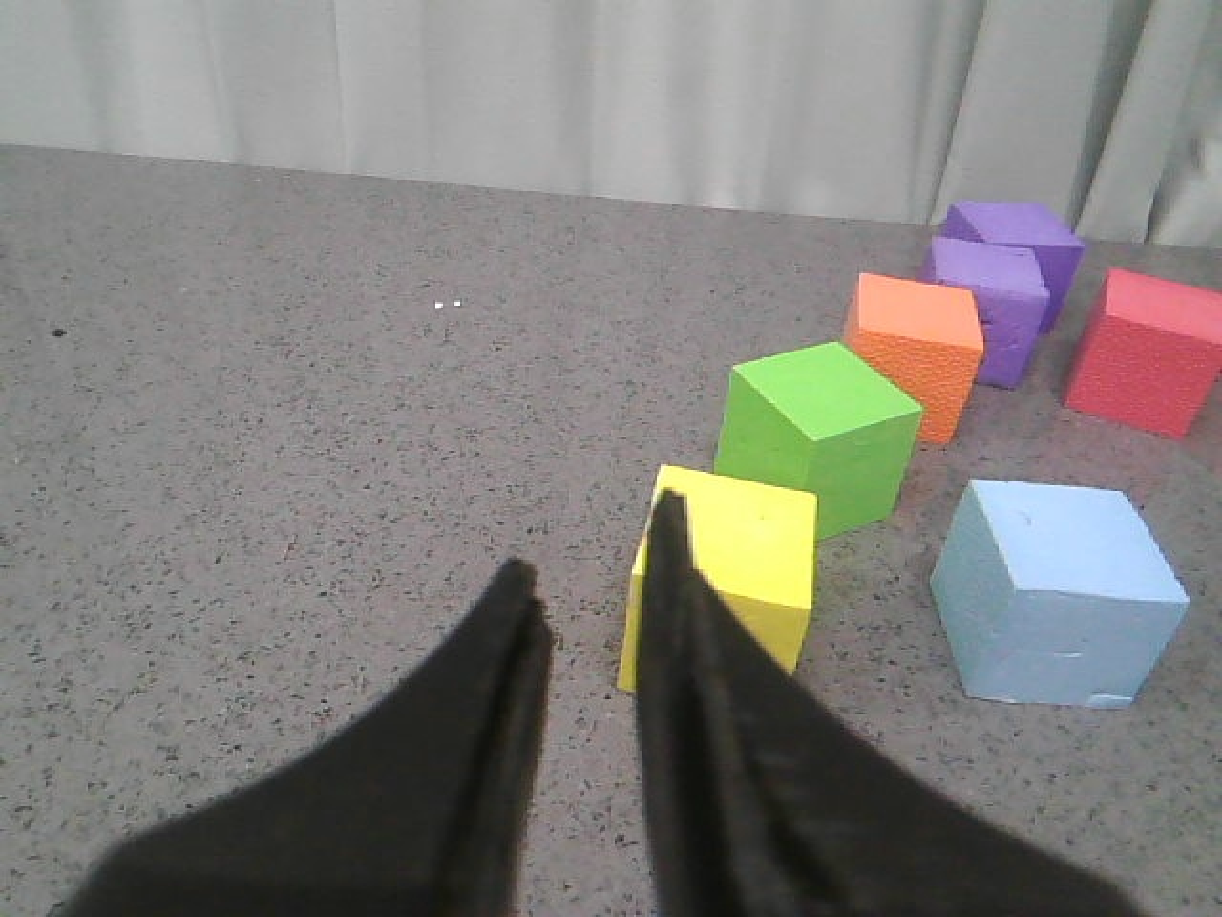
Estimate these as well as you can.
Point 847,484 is 3.1 centimetres above the countertop.
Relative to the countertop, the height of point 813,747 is 21.9 centimetres.
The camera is 28.5 centimetres above the countertop.
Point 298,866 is 22.8 centimetres above the countertop.
